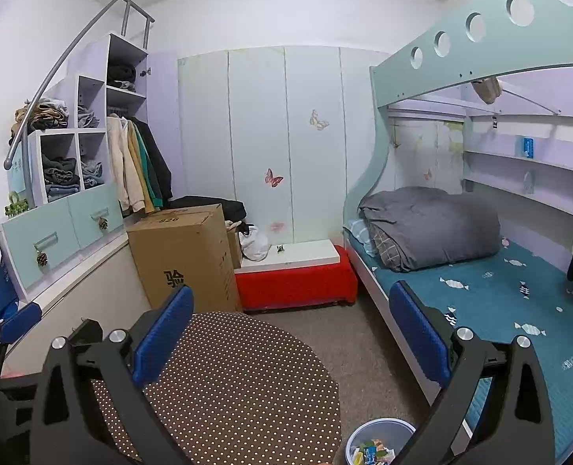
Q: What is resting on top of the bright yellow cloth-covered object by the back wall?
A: The cloth-covered object by the back wall is red rather than yellow, and a flat white item rests on top of it.
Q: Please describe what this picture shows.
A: The picture shows a bedroom with a bed and grey bedding on the right, clothes on shelves and hangers on the left, a cardboard box near the back wall, and a dark, dotted surface in front, with the gripper's jaws visible in the foreground.
Q: Quick one: depth of the spot at pixel [233, 205]? Tell me briefly.
A: I'd say 1.58 m.
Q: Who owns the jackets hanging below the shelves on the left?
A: The photo does not reveal who owns the jackets.
Q: I want the depth gap: how far behind the round dotted table at [227, 386] is the spot at pixel [211, 15]? Tell me briefly.
A: Close to 0.82 m.
